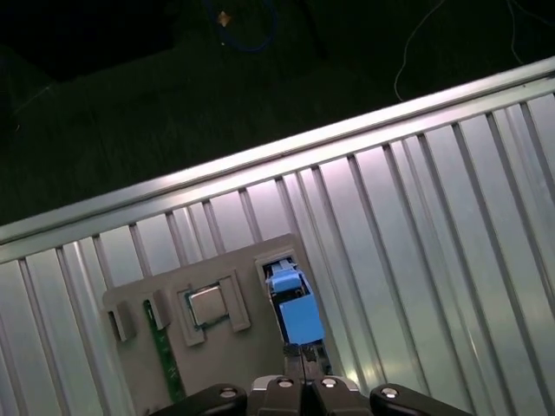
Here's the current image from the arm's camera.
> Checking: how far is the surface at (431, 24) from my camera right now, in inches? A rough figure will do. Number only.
47
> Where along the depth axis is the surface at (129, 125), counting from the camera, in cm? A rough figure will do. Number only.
114
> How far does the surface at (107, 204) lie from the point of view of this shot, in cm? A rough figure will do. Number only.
35
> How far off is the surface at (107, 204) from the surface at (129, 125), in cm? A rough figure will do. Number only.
90
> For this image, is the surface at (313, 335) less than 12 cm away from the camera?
No.
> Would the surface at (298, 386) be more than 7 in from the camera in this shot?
No.
